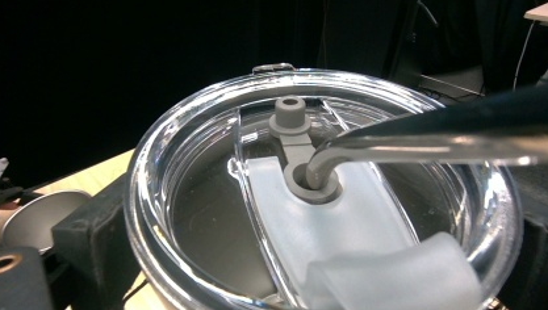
How far is the point at (493, 28) beyond the point at (95, 146) as seen from the camera? (in feet) -> 1.4 feet
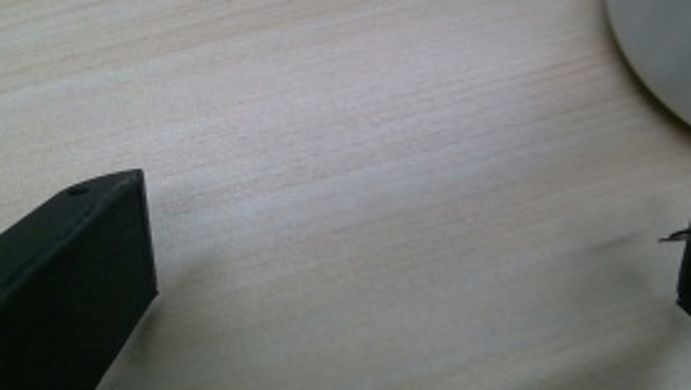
How far is the point at (219, 249) beyond the point at (130, 267) as seen from the camera? (in feet) -> 0.1 feet
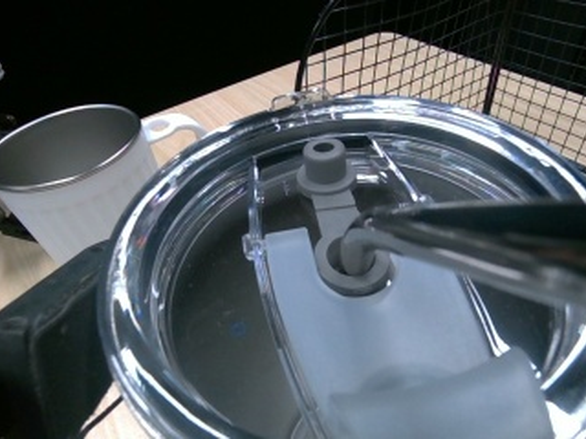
How far is the point at (66, 149) beyond the point at (81, 346) as seen from the camera? (in feet) -> 0.6 feet
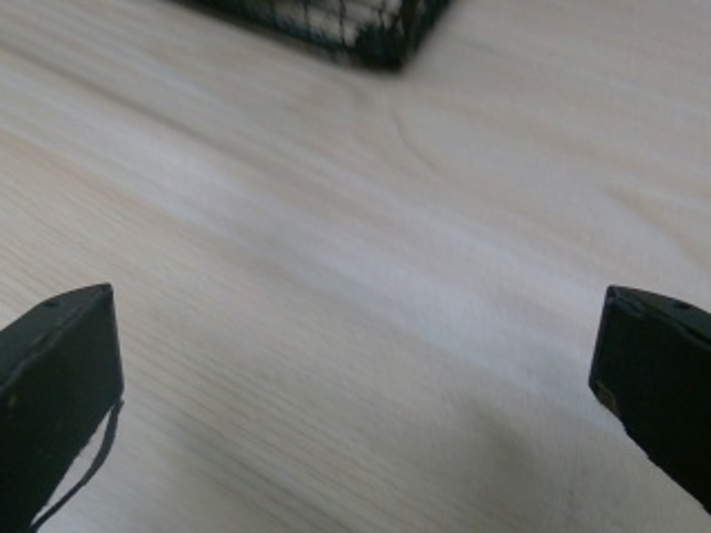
How far is the point at (525, 276) beyond the point at (98, 494) as seen from the camera? (in feet) -> 0.1 feet
